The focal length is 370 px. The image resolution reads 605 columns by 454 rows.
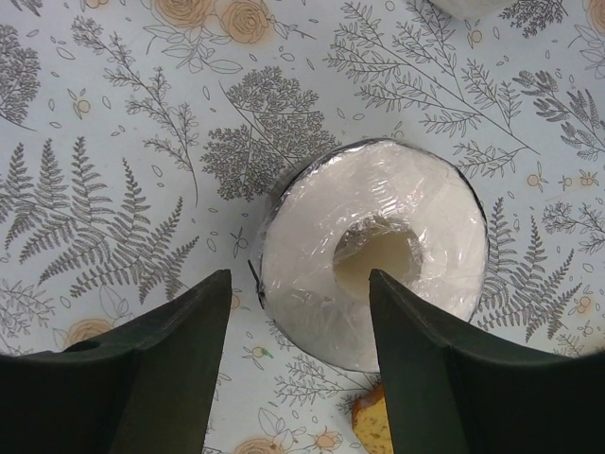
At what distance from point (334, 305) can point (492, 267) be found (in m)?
0.173

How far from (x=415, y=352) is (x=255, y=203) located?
17.8 cm

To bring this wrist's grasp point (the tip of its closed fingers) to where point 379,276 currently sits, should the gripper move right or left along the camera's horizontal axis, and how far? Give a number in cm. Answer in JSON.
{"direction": "right", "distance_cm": 2.9}

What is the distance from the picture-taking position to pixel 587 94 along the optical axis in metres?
0.258

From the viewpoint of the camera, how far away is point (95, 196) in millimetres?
240

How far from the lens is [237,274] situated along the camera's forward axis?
25.5 cm

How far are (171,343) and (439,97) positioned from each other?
0.777 feet

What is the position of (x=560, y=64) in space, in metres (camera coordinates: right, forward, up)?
(0.178, 0.254, 0.115)

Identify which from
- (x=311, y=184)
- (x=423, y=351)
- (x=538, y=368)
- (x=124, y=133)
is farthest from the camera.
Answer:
(x=124, y=133)

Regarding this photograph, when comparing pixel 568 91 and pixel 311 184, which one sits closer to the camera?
pixel 311 184

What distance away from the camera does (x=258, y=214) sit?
25.1 cm

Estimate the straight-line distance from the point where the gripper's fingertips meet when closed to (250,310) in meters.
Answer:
0.122

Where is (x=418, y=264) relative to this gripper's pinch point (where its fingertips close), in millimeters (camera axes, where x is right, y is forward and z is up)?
(49, 5, 5)

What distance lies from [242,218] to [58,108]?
0.133m

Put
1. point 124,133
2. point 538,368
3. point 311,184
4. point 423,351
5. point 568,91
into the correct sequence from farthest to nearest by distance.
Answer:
point 568,91 > point 124,133 > point 311,184 > point 423,351 > point 538,368

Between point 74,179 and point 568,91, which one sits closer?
point 74,179

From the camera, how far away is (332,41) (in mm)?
238

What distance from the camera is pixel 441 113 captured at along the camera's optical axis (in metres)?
0.251

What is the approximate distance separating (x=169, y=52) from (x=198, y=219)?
0.107m

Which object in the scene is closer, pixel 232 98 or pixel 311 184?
pixel 311 184

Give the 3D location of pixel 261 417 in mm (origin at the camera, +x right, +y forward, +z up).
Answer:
(-31, 273, -138)

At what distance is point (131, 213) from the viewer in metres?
0.243

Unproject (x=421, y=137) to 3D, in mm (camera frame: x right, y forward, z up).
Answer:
(81, 253, 64)

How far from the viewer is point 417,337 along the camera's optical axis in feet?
0.284

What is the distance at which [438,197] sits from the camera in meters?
0.149

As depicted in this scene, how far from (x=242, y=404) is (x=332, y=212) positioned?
0.620 ft

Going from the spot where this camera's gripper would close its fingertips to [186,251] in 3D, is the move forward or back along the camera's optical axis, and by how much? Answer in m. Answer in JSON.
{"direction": "forward", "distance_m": 0.101}
